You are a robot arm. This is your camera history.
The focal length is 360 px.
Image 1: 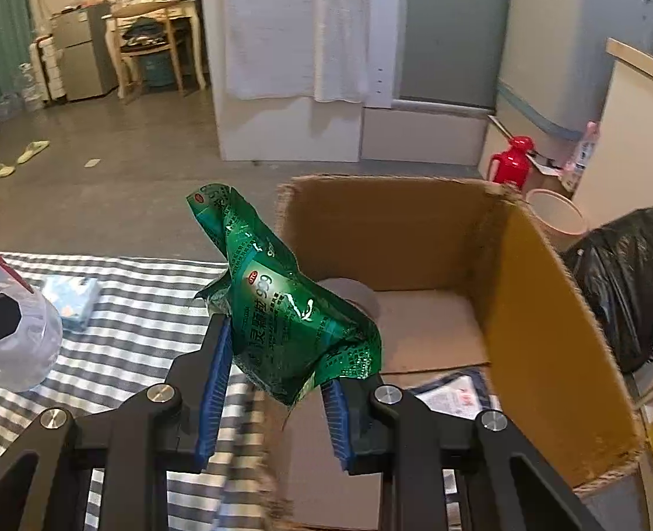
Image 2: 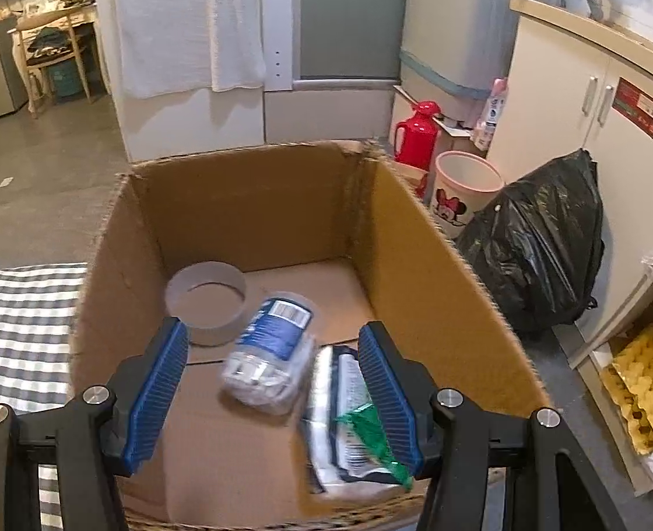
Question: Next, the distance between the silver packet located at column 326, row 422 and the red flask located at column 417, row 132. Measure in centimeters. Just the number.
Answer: 104.9

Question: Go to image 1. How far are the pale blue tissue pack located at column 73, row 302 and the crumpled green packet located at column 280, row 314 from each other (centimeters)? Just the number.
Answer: 28.9

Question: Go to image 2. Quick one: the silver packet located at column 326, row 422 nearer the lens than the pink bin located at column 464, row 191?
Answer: yes

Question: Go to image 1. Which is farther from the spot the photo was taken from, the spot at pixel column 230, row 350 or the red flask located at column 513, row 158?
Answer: red flask located at column 513, row 158

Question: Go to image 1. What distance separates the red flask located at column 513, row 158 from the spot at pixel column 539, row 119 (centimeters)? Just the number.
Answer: 18.2

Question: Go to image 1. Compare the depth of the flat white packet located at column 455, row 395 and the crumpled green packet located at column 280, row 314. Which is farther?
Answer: flat white packet

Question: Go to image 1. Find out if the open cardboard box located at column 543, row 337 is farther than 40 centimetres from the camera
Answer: no

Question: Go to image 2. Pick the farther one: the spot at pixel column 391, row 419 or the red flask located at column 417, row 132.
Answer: red flask located at column 417, row 132

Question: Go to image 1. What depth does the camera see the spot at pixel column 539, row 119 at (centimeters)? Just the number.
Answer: 100.1

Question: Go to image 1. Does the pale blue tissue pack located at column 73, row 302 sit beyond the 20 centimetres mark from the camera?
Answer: yes

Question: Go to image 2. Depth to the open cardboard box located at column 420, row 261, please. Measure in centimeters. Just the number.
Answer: 25.8

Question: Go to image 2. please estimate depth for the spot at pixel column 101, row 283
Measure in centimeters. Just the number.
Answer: 19.1

